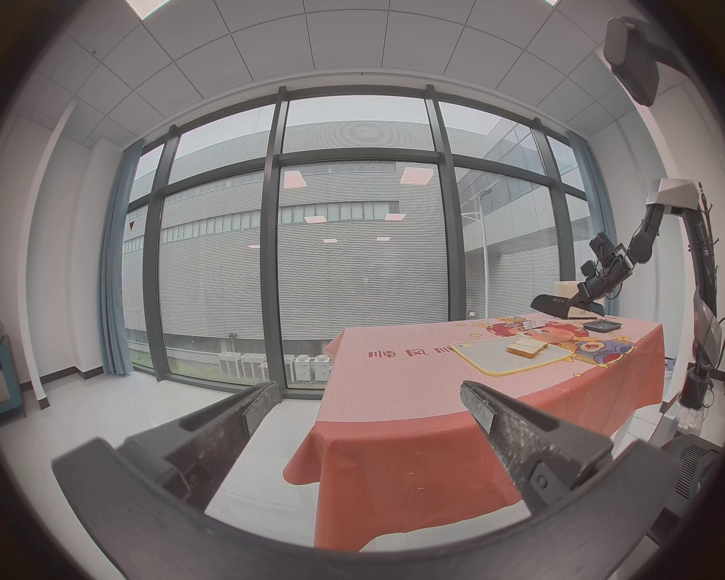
> which is nearer, the surface at [455, 212] or the surface at [341, 425]
Depth-wise, of the surface at [455, 212] and the surface at [341, 425], the nearer is the surface at [341, 425].
> How far does the surface at [200, 259] sit from the surface at [400, 126] in m? A rough figure will do.
The 3D distance between the surface at [400, 126] and the surface at [200, 259] comes to 2.2 m.
> The surface at [327, 233] to the surface at [455, 212], how far in m? A rough figure will do.
The distance separating the surface at [327, 233] and the surface at [455, 212] is roughly 1.0 m.
> distance from the surface at [341, 425] to the surface at [334, 202] in m? A rough figure will do.
distance from the surface at [341, 425] to the surface at [334, 202] is roughly 1.6 m
> Work out how far the surface at [455, 214] is from the camera's viewpoint. In m, please. A rough figure will do.
The camera sees the surface at [455, 214] at a depth of 1.4 m.
> Tell me the distance from the camera to the surface at [200, 259]. In m, please. A rough figure will do.
The distance between the camera and the surface at [200, 259] comes out to 1.5 m.
> Depth reading at the surface at [334, 202] in m? A rough figure will do.
The camera sees the surface at [334, 202] at a depth of 1.5 m.
